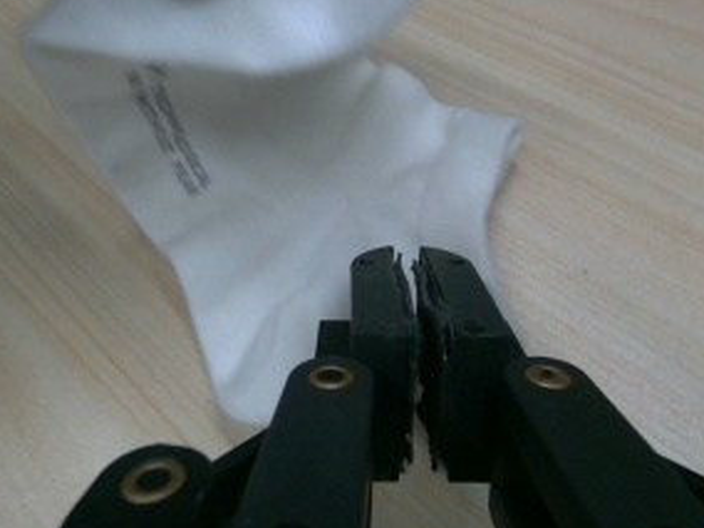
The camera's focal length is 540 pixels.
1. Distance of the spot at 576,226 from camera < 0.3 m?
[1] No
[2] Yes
2
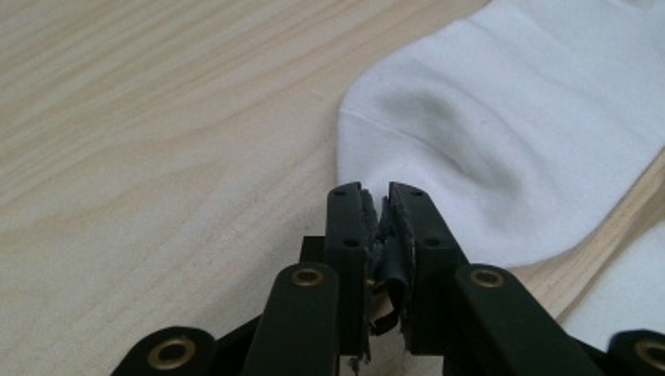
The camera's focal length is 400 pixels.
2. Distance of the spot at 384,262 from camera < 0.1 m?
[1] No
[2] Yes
2
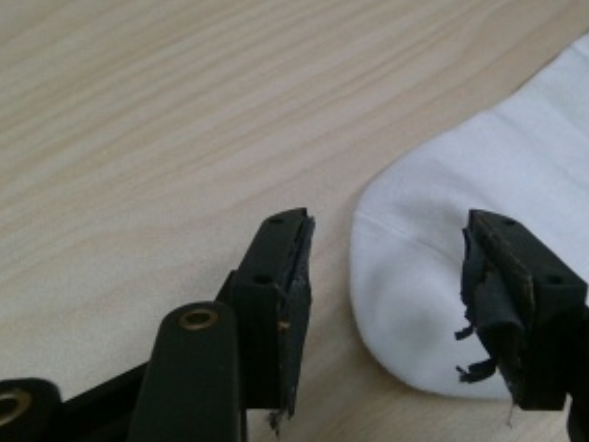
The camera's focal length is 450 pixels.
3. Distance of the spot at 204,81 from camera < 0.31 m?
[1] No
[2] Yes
2
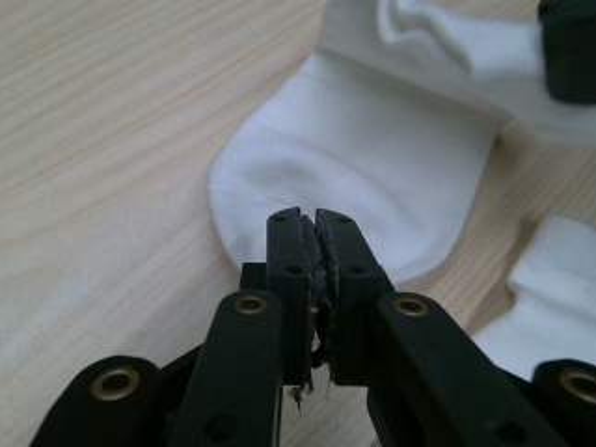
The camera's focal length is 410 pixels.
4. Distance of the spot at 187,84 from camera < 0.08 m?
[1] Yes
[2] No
2
